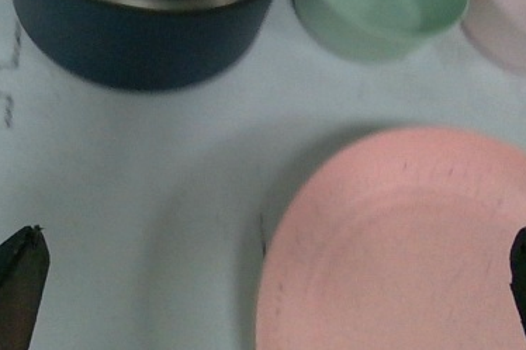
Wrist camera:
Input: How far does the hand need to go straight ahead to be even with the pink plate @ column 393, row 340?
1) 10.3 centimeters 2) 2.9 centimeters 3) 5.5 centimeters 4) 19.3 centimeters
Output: 1
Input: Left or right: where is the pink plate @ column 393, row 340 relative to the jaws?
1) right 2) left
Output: 1
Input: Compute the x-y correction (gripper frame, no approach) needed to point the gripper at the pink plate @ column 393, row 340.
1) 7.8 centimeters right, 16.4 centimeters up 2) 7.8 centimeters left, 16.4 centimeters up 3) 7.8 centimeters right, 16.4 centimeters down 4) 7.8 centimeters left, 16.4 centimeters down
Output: 3
